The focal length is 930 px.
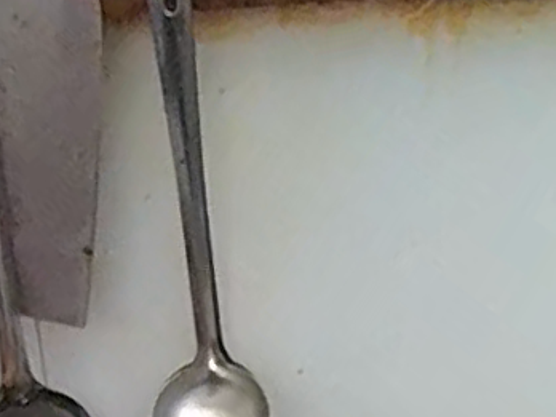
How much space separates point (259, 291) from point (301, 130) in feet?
0.334

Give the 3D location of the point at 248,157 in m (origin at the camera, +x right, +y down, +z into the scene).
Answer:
(-0.017, -0.029, 0.522)

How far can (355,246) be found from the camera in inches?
21.35

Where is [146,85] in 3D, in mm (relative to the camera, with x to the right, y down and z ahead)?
(-72, -67, 506)

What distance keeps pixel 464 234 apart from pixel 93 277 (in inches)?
8.64

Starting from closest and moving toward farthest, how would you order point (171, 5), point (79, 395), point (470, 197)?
point (171, 5) → point (470, 197) → point (79, 395)

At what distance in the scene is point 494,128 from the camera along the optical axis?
0.506 metres

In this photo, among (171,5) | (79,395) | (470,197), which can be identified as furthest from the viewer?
(79,395)

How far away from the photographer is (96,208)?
0.538 m

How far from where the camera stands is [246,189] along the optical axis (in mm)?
528

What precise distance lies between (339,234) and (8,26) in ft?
0.725

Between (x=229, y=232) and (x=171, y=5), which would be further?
(x=229, y=232)

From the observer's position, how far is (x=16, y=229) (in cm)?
54.9

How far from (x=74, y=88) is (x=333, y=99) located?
0.145 metres

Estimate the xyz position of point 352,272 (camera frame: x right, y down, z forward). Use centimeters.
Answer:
(4.3, 3.8, 54.9)

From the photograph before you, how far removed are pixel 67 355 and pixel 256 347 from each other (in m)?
0.123

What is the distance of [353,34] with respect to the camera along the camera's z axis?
1.602 ft

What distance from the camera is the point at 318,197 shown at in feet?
1.741

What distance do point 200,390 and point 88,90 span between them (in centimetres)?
18.9

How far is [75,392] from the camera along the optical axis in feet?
1.969

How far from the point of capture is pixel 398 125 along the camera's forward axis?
0.514 m

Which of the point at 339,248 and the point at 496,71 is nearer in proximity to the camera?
the point at 496,71

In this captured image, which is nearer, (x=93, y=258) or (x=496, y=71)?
(x=496, y=71)
